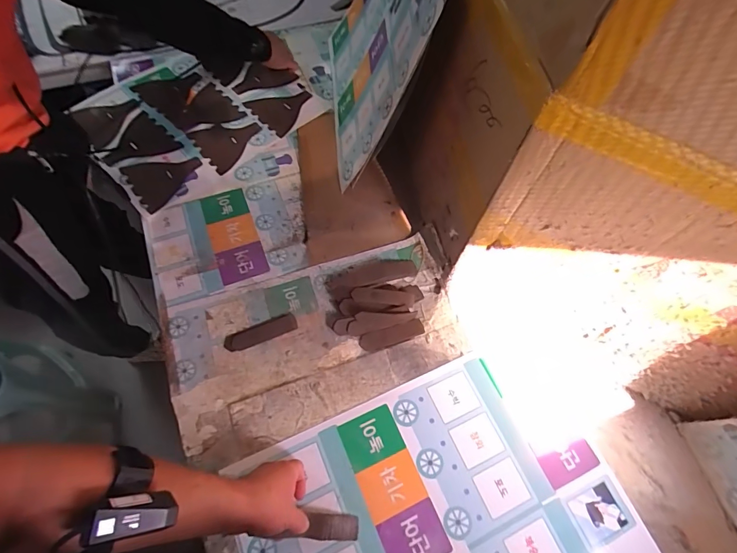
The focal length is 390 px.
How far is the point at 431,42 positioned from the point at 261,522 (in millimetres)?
671

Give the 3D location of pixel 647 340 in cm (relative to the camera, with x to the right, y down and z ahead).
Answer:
(39.0, 9.0, 54.6)

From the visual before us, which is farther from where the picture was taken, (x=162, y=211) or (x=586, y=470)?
(x=162, y=211)

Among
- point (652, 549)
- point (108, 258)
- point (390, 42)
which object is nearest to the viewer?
point (652, 549)

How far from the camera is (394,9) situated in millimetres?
722

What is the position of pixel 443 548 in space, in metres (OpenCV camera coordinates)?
(0.101, 0.367, 0.534)

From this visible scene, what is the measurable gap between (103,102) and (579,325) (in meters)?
1.074

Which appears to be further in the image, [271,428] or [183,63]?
[183,63]

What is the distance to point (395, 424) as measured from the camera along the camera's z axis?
60.3 centimetres

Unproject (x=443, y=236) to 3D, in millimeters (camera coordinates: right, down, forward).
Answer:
(131, -70, 688)

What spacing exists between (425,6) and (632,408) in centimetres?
69.7

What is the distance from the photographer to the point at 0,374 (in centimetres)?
93.1

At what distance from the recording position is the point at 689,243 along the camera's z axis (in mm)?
407

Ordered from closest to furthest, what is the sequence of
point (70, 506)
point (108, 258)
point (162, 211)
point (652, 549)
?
point (70, 506) < point (652, 549) < point (162, 211) < point (108, 258)

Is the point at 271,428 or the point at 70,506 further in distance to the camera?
the point at 271,428

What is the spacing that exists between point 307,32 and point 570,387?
3.665 ft

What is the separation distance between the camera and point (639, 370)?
599 millimetres

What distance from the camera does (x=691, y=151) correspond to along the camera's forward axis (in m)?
0.339

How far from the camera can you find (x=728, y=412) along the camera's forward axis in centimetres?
55.8

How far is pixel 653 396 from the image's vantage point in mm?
623

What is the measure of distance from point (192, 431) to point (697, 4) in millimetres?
723

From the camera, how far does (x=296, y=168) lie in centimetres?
84.7

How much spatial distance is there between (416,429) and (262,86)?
0.895m
